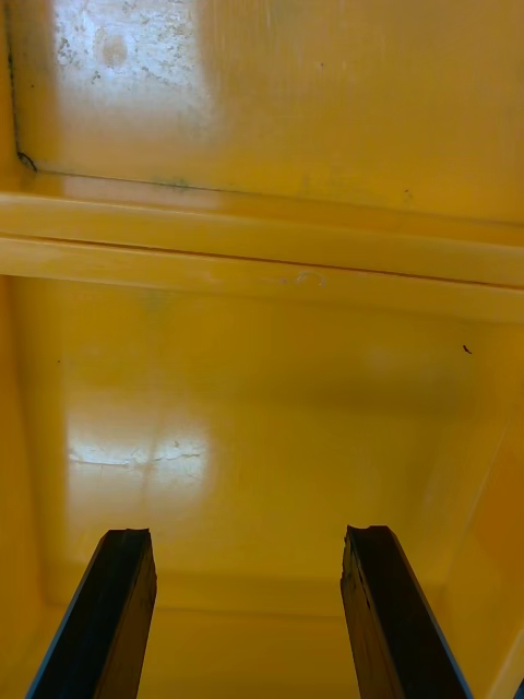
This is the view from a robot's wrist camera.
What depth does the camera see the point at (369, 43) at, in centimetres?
About 19.3 centimetres.

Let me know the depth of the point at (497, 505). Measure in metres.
About 0.275 metres.

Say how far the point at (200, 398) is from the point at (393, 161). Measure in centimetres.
About 16.7 centimetres.

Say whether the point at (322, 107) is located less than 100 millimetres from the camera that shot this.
No.

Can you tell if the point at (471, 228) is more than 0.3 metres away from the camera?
No.

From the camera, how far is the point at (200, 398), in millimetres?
About 259 millimetres.

